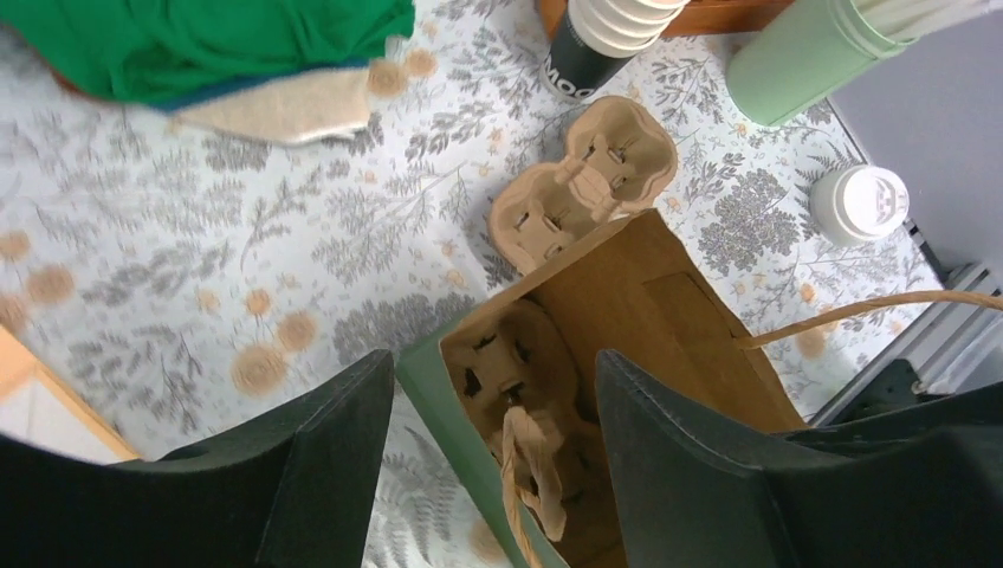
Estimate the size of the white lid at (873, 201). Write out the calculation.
Physical span ≈ 8.5 cm
Edges: (839, 188), (906, 214)
Apparent span = sqrt((906 - 839)^2 + (214 - 188)^2) = 72 px
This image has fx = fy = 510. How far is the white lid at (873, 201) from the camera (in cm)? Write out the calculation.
Distance from the camera = focal length * physical span / apparent span = 510 * 8.5 / 72 = 60.2 cm
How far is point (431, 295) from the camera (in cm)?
45.6
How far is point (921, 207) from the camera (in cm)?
69.6
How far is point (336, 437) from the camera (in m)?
0.097
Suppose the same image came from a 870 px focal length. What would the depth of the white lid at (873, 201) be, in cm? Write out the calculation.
Distance from the camera = focal length * physical span / apparent span = 870 * 8.5 / 72 = 102.7 cm
